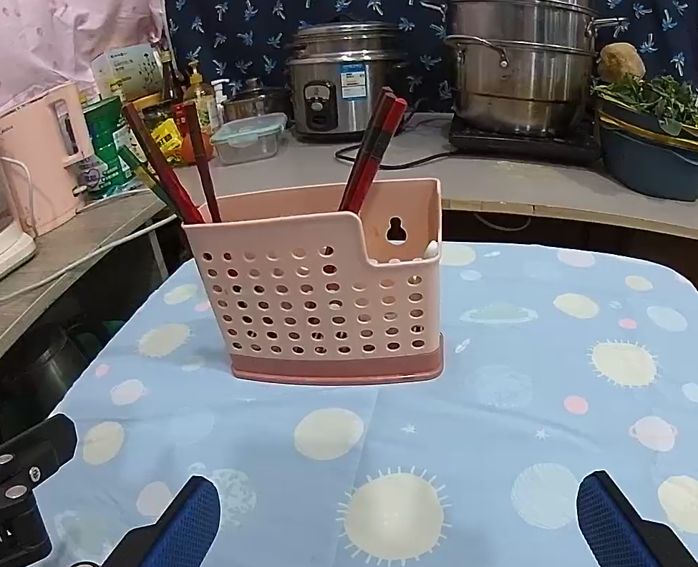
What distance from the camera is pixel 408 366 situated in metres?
0.343

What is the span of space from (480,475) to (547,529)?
5.9cm

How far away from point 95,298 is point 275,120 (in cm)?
49.9

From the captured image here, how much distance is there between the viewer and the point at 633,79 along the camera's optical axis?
0.543m

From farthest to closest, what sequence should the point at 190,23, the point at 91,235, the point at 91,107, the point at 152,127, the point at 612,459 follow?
the point at 190,23 > the point at 152,127 > the point at 91,107 > the point at 91,235 > the point at 612,459

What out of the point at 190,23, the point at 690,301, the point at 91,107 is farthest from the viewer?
the point at 190,23

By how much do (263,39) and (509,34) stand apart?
28.92 inches

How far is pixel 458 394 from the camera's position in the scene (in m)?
0.323

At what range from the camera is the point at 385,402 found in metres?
0.327

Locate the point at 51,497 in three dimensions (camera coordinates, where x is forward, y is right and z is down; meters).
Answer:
(0.276, -0.255, 0.161)

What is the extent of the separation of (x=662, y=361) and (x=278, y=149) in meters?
0.820

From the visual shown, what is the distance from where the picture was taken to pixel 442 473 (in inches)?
10.36

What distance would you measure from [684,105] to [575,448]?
58.8 centimetres

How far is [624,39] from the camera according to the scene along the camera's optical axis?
80.0cm

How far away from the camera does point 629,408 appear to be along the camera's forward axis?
28.2cm

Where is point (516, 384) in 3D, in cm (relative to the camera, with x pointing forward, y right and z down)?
(32.3, 13.1, 7.7)

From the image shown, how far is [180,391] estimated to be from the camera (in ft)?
1.219

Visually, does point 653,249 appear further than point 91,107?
No

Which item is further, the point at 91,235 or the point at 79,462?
the point at 91,235

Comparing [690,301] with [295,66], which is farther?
[295,66]

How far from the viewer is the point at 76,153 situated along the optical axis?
677 millimetres

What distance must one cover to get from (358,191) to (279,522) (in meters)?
0.215

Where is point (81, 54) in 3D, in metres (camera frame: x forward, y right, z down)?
(0.881, -0.695, -0.617)
